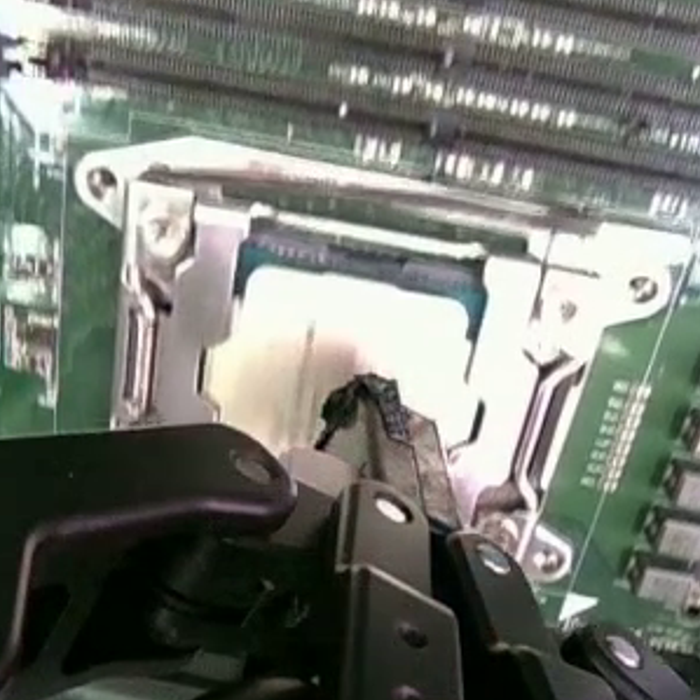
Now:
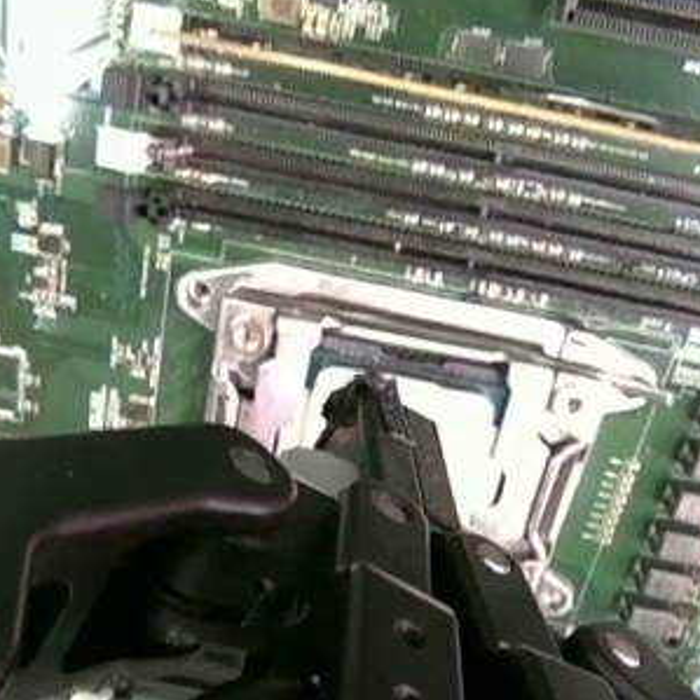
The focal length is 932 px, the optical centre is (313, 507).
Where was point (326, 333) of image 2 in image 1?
[258, 225]
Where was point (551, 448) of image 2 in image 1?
[540, 369]
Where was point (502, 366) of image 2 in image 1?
[477, 264]
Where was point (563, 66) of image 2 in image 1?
out of view
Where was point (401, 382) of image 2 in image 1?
[352, 286]
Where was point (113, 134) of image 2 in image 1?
out of view
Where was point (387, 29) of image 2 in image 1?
out of view
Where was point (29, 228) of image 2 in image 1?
out of view
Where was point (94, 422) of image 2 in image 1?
out of view
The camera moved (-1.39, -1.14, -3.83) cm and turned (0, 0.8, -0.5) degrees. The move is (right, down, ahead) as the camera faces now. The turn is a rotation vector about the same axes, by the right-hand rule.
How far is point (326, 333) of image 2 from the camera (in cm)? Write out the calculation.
Match in image 1: (258, 225)
Lens distortion: small
Corrected for the turn = (258, 225) rotated by (0, -0.8, 0.5) degrees = (247, 224)
Disparity in y = 224 - 333 = -109 px
Pixels from centre = 224 - 507 = -283 px
Depth = (focal length · move down - pixels from centre · move ahead) / disparity = (932 · (-1.14) - (-283) · (-3.83)) / (-109) = (-1062.48 - 1083.89) / (-109) = -2146.37 / (-109) = 19.7 cm
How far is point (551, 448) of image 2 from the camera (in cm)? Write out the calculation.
Match in image 1: (540, 369)
Lens distortion: small
Corrected for the turn = (540, 369) rotated by (0, -0.8, 0.5) degrees = (527, 371)
Disparity in y = 371 - 448 = -77 px
Pixels from centre = 371 - 507 = -136 px
Depth = (focal length · move down - pixels from centre · move ahead) / disparity = (932 · (-1.14) - (-136) · (-3.83)) / (-77) = (-1062.48 - 520.88) / (-77) = -1583.36 / (-77) = 20.6 cm
